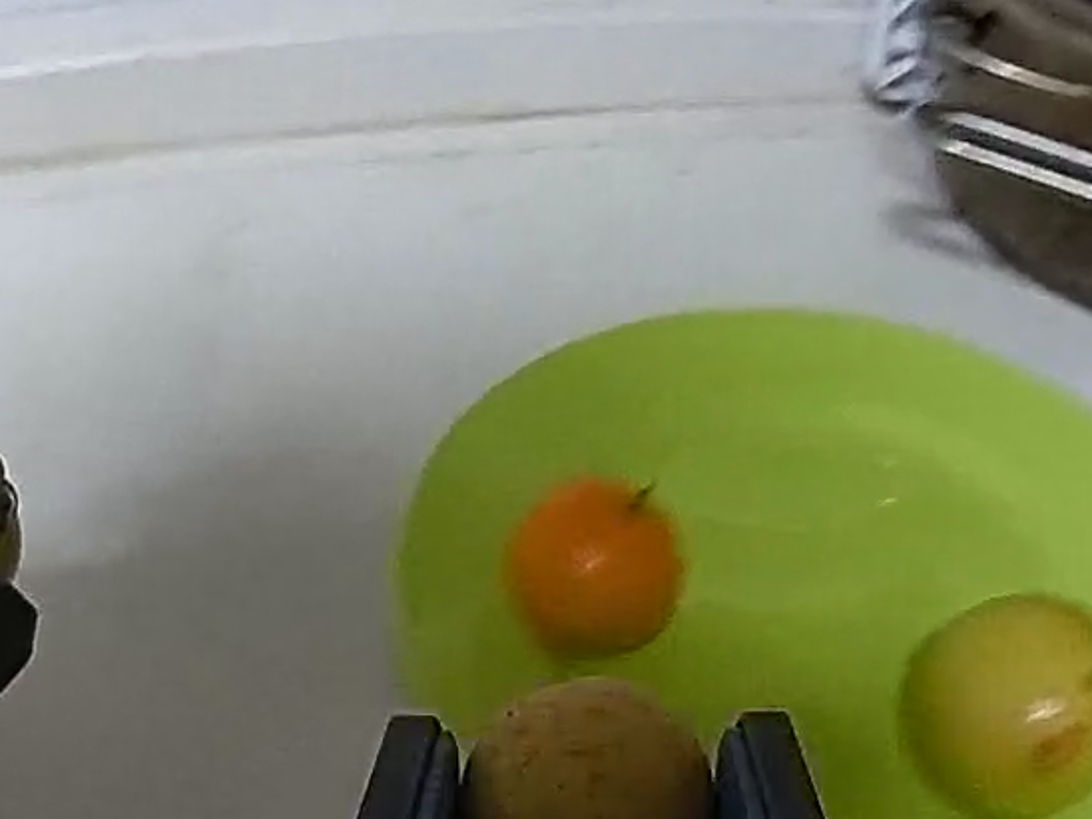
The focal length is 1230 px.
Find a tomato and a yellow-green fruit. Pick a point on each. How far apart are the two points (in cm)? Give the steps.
Tomato: pixel (584, 562), depth ≈ 27.2 cm
Yellow-green fruit: pixel (584, 814), depth ≈ 11.1 cm
Offset across the image ≈ 0.5 cm
Depth offset = 27.2 - 11.1 = 16.1 cm
Straight-line distance = √(offset across the image² + depth offset²) = √(0.5² + 16.1²) = 16.1 cm
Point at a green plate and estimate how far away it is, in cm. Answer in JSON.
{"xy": [861, 481], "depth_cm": 34.5}
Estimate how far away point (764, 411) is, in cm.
36.3
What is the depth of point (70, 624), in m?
0.29
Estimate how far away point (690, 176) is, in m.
0.49
